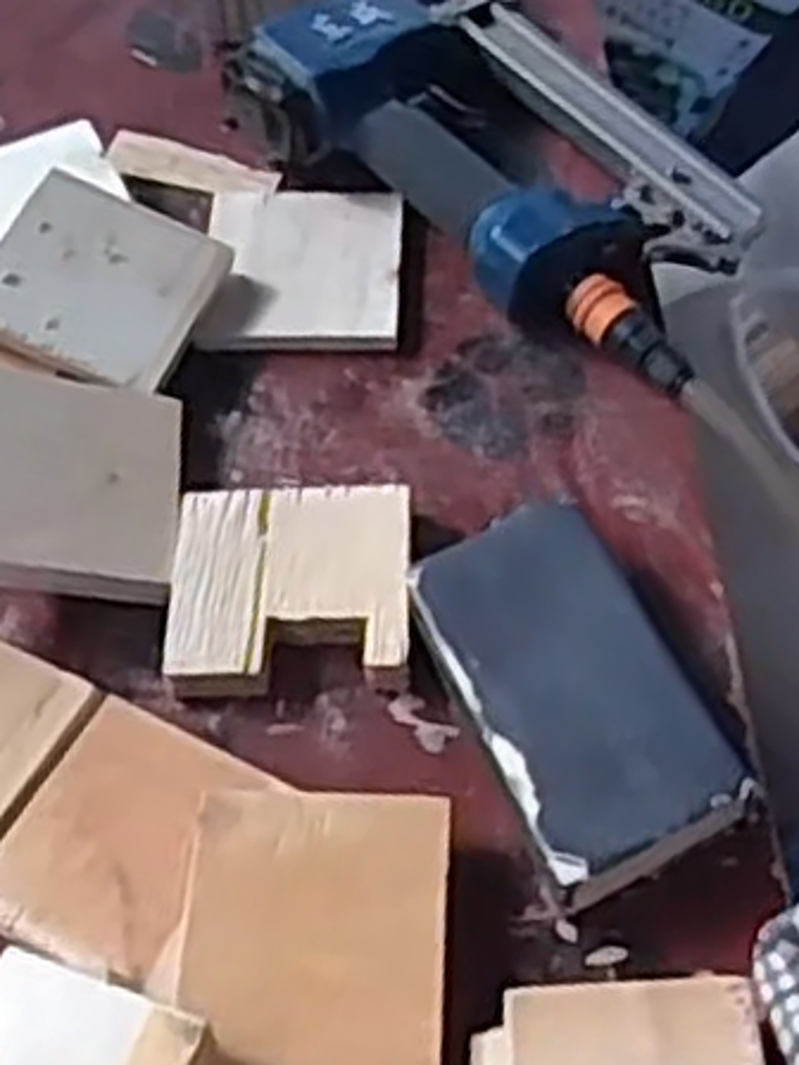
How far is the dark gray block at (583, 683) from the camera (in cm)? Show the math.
Endpoints: (484, 527), (666, 864)
Actual size ≈ 14.1 cm
Size in pixels = √((666 - 484)² + (864 - 527)²) = 383 px
Focal length ≈ 1550 px
Depth = focal length · actual size / size in pixels = 1550 · 14.1 / 383 = 57.1 cm
